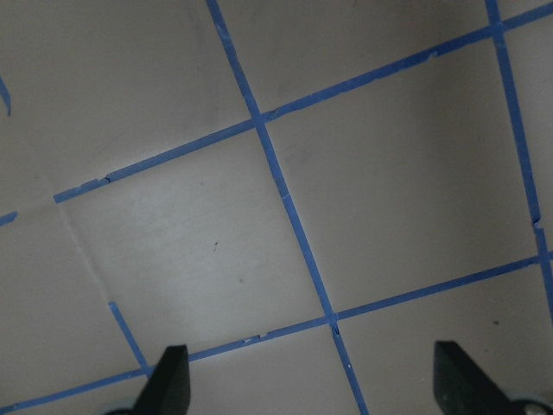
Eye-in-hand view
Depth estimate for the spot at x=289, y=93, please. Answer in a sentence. The spot at x=289, y=93 appears at a camera distance of 15.7 inches.
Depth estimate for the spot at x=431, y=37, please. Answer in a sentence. The spot at x=431, y=37 appears at a camera distance of 14.7 inches.
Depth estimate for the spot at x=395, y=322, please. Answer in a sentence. The spot at x=395, y=322 appears at a camera distance of 18.2 inches.
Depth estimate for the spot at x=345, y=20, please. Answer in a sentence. The spot at x=345, y=20 appears at a camera distance of 14.8 inches.
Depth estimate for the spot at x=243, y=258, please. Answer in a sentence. The spot at x=243, y=258 appears at a camera distance of 17.9 inches.
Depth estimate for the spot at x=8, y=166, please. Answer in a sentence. The spot at x=8, y=166 appears at a camera distance of 17.6 inches.
